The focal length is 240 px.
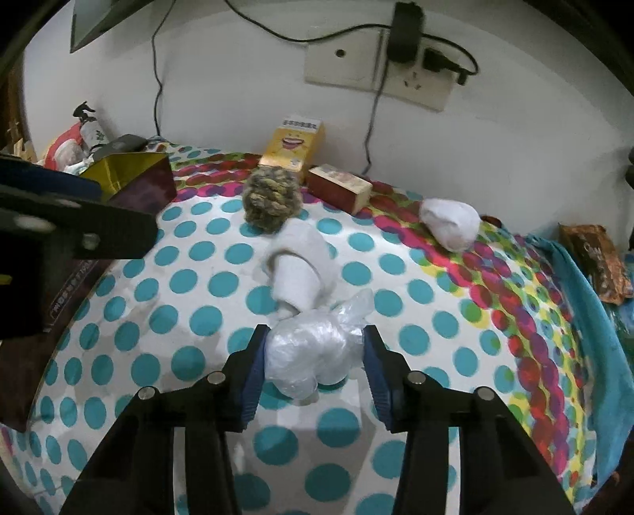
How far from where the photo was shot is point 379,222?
0.774 ft

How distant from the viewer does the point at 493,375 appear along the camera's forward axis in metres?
0.134

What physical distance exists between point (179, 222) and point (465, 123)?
333 mm

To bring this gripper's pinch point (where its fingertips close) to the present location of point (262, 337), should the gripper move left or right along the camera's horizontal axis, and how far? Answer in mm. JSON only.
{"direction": "left", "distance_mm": 25}

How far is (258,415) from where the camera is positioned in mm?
115

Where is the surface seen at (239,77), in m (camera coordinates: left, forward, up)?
(0.106, 0.246, 0.263)

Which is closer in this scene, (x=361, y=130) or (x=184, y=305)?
(x=184, y=305)

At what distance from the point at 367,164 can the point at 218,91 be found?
0.247m

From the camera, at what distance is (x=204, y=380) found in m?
0.072

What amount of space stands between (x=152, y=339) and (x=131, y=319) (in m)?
0.028

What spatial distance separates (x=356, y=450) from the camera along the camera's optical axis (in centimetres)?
10.5

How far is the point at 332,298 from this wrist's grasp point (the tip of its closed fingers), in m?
0.047

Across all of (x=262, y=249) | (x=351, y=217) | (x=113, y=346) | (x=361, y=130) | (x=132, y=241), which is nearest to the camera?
(x=132, y=241)

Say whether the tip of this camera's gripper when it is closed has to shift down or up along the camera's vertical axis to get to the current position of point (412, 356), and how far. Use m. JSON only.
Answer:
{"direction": "down", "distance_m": 0.021}

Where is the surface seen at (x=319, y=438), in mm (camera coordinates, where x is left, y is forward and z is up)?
(-2, 109, -92)

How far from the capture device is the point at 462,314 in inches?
6.71

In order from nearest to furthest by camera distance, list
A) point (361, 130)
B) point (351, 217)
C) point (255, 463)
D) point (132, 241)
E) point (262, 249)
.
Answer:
point (132, 241) → point (255, 463) → point (262, 249) → point (351, 217) → point (361, 130)

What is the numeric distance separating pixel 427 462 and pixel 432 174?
308mm

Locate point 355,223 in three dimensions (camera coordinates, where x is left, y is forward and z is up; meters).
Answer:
(-0.038, 0.232, 0.044)

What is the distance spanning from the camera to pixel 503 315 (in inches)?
6.72

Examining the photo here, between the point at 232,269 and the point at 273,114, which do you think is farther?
the point at 273,114

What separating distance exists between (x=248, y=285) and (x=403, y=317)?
116 mm

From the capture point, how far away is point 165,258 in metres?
0.183

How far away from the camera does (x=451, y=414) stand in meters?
0.060

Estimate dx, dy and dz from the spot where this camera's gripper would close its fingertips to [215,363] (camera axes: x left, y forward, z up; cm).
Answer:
(6.3, 0.3, -2.1)

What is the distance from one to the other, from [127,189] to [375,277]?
0.774 feet

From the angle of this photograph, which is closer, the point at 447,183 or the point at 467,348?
the point at 467,348
